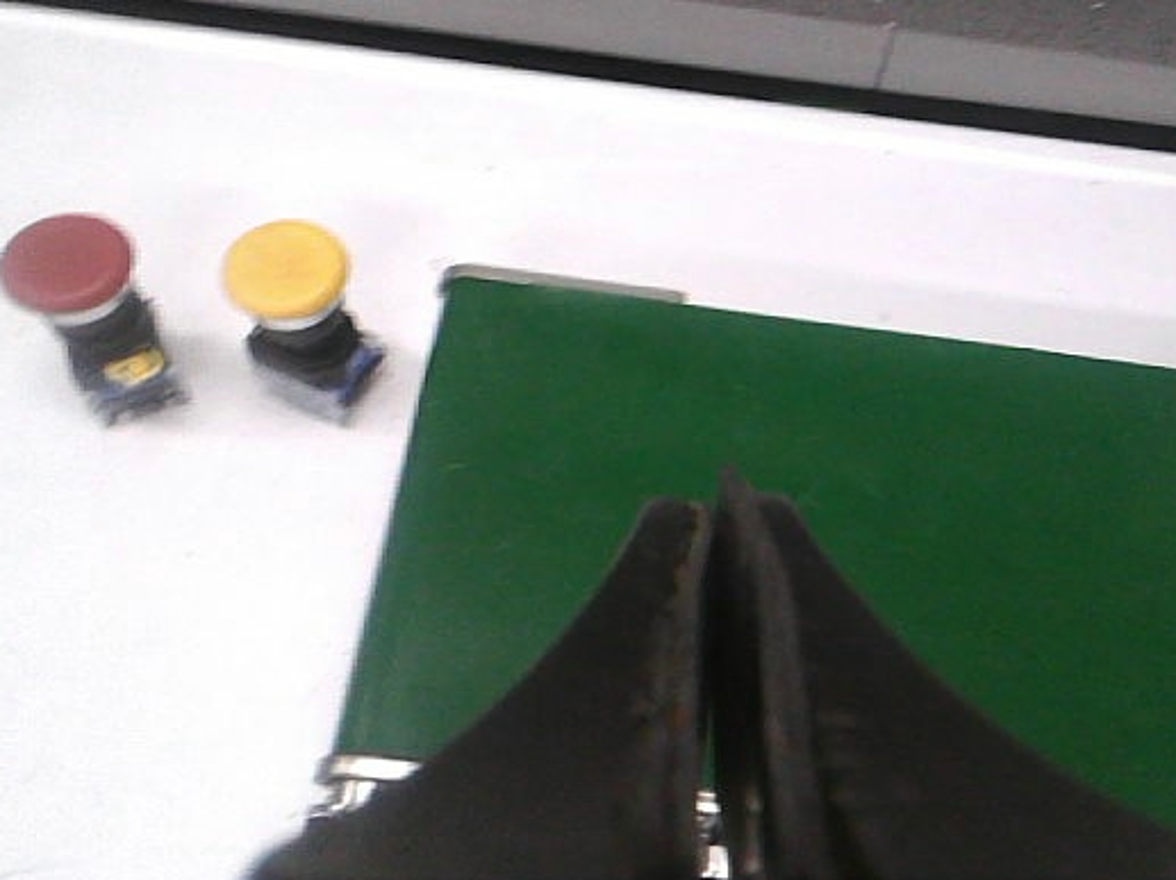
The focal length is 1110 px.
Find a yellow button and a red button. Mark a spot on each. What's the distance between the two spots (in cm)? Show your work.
Yellow button: at (287, 267), depth ≈ 35.2 cm
Red button: at (64, 262), depth ≈ 34.3 cm
Offset across the image ≈ 6.4 cm
Depth offset = 35.2 − 34.3 = 0.9 cm
Straight-line distance = √(offset across the image² + depth offset²) = √(6.4² + 0.9²) = 6.5 cm
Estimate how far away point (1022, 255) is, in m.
0.48
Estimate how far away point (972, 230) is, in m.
0.49
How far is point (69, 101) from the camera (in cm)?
47.3
